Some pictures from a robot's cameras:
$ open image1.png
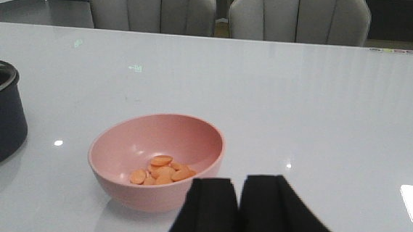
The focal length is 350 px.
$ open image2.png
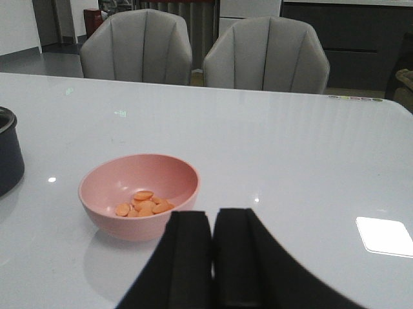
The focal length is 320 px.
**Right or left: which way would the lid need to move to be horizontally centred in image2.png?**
right

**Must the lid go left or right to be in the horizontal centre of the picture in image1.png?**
right

